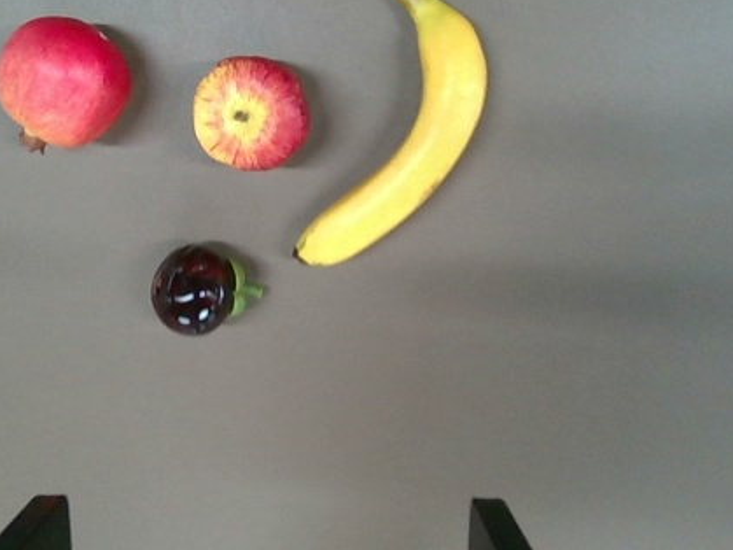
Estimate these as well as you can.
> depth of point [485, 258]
Approximately 48.0 centimeters
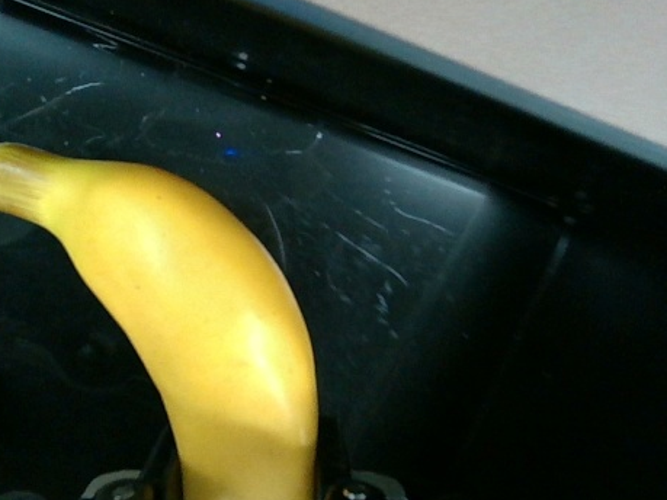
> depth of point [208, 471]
Approximately 12.6 centimeters
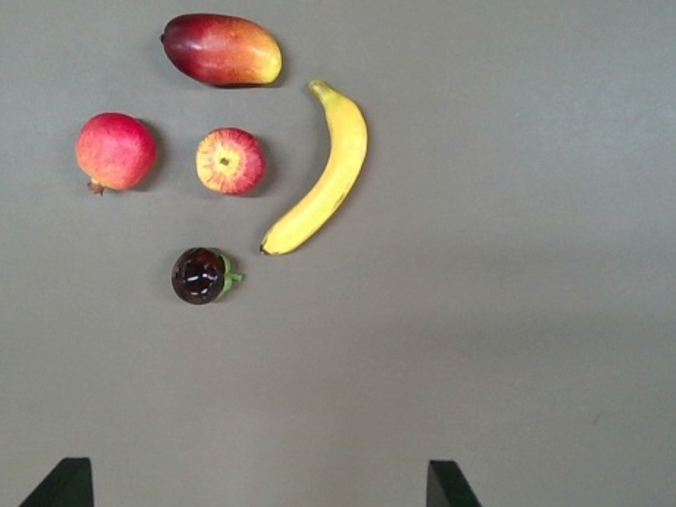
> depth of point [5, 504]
Approximately 66.6 centimeters
